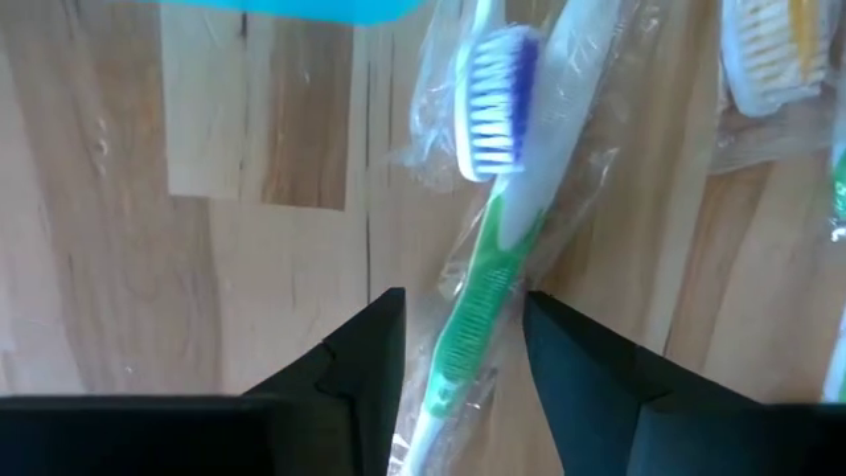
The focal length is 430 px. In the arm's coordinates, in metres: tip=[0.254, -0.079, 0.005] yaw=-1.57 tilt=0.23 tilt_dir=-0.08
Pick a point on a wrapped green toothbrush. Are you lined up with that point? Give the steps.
Wrapped green toothbrush: at (483, 286)
Where the gripper would land: (465, 316)
Error right in the image: about 0.004 m
Error up in the image: about 0.008 m
Image right, in the arm's axes = (cos(yaw), sin(yaw)) = (cos(-1.57), sin(-1.57)) = (0.001, -1.000)
Image up, in the arm's axes = (-sin(yaw), cos(yaw)) = (1.000, 0.001)
Move = error right * image right + error up * image up = 0.004 * (0.001, -1.000) + 0.008 * (1.000, 0.001) = (0.008, -0.004) m
Target = tip + move = (0.254, -0.079) + (0.008, -0.004) = (0.262, -0.083) m
Distance to move = sqrt(0.008^2 + (-0.004)^2) = 0.009 m
Lined up (within 0.02 m)? 0.009 < 0.02, so yes
